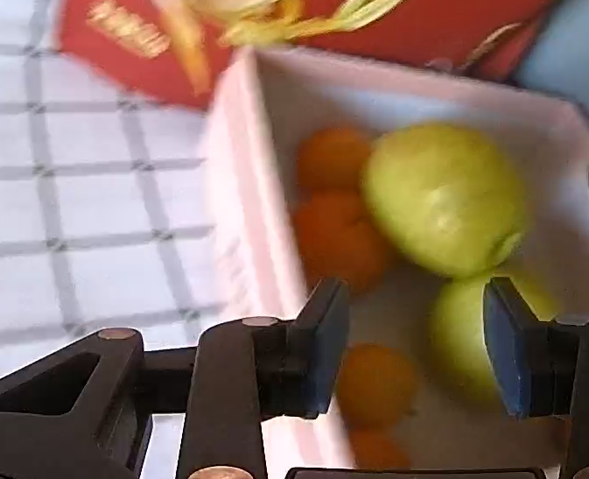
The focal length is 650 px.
- Work out how far pixel 378,4 is from the camera's viewpoint. In mm, please.
- 281 millimetres
- Find the distance between pixel 506,146 and pixel 346,141. In mm, please.
- 108 millimetres
- depth of pixel 506,146
In mm, please.
- 354 millimetres
- Depth-wise, which is further back, pixel 270,337 or pixel 558,250?
- Pixel 558,250
- Which sits closer to the camera, pixel 400,141 or pixel 346,141, in this frame?
- Pixel 400,141
- What's the camera's distance to pixel 35,28 (mm)?
- 307 millimetres
- How far is it from pixel 400,141 over to pixel 270,337 (mm)?
- 157 millimetres
